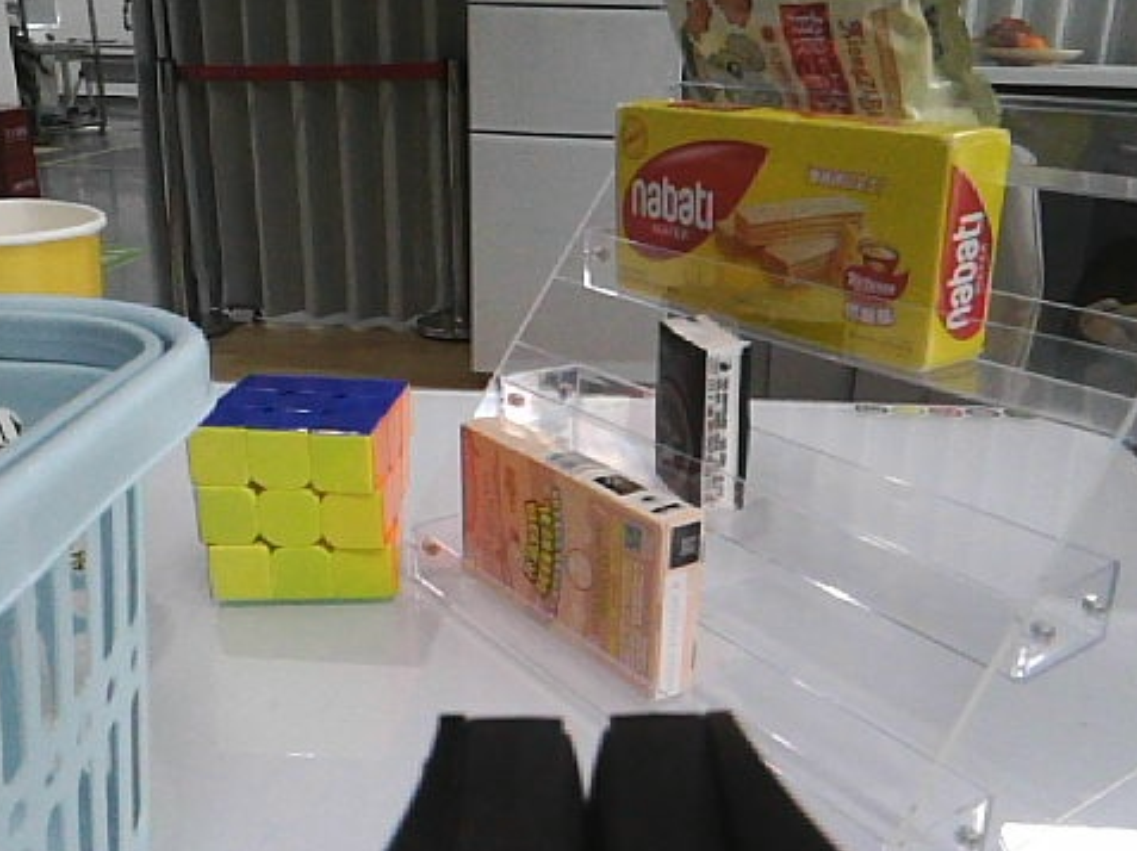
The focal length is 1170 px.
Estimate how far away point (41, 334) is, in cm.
36.2
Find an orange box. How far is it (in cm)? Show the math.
Pixel: (835, 232)
Edge pixels: (797, 337), (816, 116)
Size in the image = √((816 − 797)² + (337 − 116)²) = 222 px
Real size ≈ 9.3 cm
Depth = focal length × real size / size in the image = 1170 × 9.3 / 222 = 49.0 cm
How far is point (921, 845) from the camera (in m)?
0.42
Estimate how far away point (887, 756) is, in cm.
47.2
